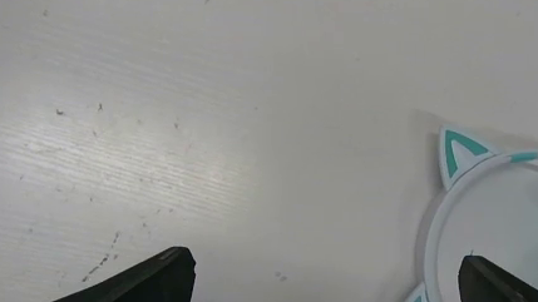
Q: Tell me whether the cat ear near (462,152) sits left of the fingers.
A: no
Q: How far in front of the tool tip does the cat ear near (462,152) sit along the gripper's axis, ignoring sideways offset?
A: 193 mm
